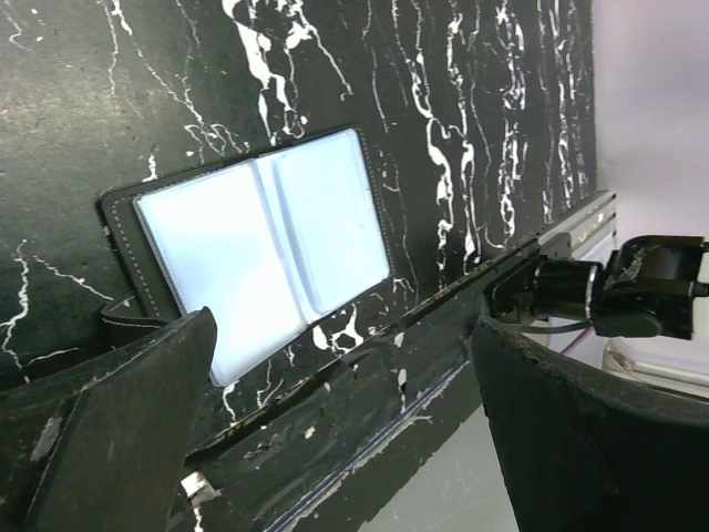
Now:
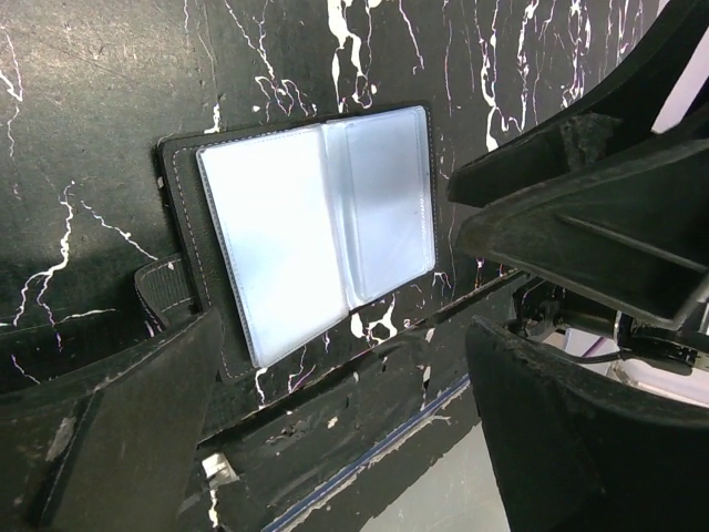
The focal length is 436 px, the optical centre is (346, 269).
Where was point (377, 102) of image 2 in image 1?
[308, 131]
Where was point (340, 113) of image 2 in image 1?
[273, 146]
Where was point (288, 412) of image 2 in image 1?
[262, 427]
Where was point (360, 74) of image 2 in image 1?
[288, 109]
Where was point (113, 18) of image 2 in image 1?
[45, 95]
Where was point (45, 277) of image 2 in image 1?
[8, 327]
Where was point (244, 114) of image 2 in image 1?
[178, 160]
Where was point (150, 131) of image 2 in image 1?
[91, 187]
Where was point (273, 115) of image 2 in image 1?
[206, 157]
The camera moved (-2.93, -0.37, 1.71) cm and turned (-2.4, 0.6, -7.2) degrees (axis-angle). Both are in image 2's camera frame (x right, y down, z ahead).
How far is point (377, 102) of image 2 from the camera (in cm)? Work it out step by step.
In image 1: (308, 131)
Lens distortion: small
Without the rotation = (308, 131) rotated by (2.4, -0.6, 7.2) degrees = (322, 107)
Shift in x = 322 − 377 = -55 px
Pixels from centre = 322 − 346 = -24 px
Depth = (focal length × move right − pixels from centre × move ahead) / shift = (436 × (-2.93) − (-24) × 1.71) / (-55) = (-1277.48 − (-41.04)) / (-55) = -1236.44 / (-55) = 22.5 cm
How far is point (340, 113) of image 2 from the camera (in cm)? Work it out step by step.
In image 1: (273, 146)
Lens distortion: small
Without the rotation = (273, 146) rotated by (2.4, -0.6, 7.2) degrees = (285, 117)
Shift in x = 285 − 340 = -55 px
Pixels from centre = 285 − 346 = -61 px
Depth = (focal length × move right − pixels from centre × move ahead) / shift = (436 × (-2.93) − (-61) × 1.71) / (-55) = (-1277.48 − (-104.31)) / (-55) = -1173.17 / (-55) = 21.3 cm
